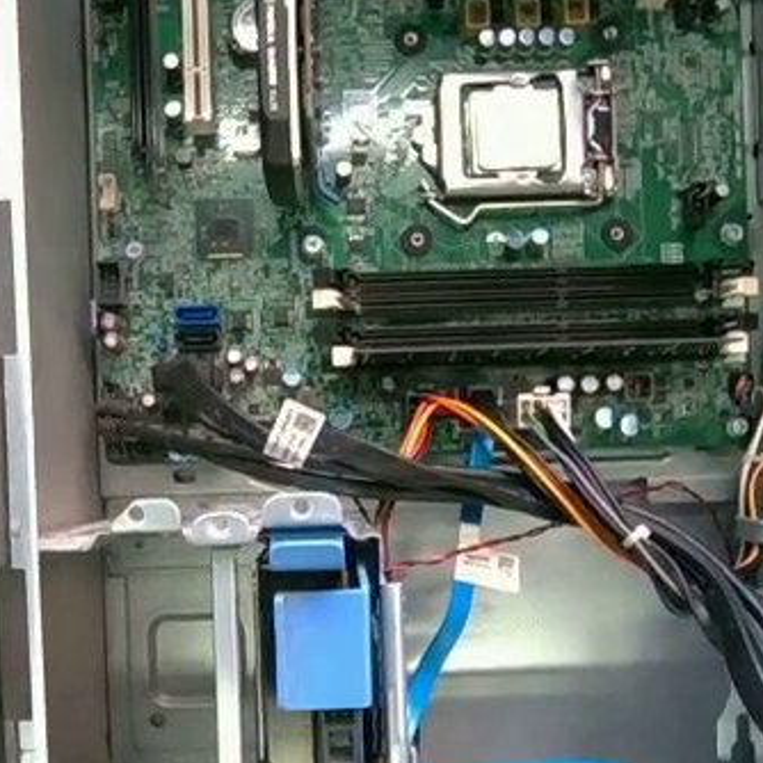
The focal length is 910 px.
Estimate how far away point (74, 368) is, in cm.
31.1
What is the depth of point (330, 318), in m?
0.330
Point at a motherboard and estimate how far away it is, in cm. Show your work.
Location: (400, 170)
Edge pixels: (97, 196), (745, 196)
Apparent span = 745 - 97 = 648 px
True span ≈ 24.1 cm
Depth = focal length * true span / apparent span = 910 * 24.1 / 648 = 33.8 cm
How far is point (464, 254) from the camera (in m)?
0.336
